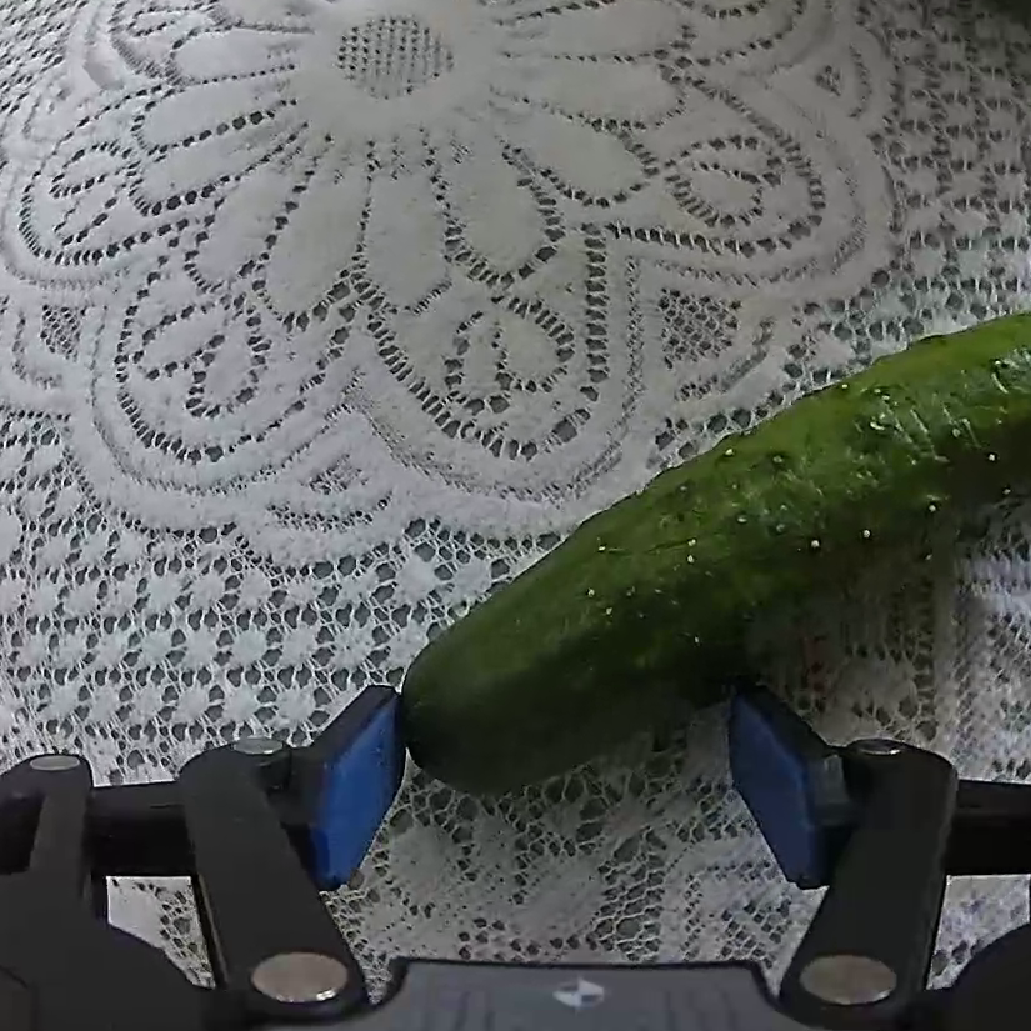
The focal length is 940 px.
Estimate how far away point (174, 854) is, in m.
0.090
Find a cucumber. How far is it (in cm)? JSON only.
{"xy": [624, 629], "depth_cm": 13.2}
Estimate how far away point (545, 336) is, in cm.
19.8
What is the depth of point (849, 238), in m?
0.201
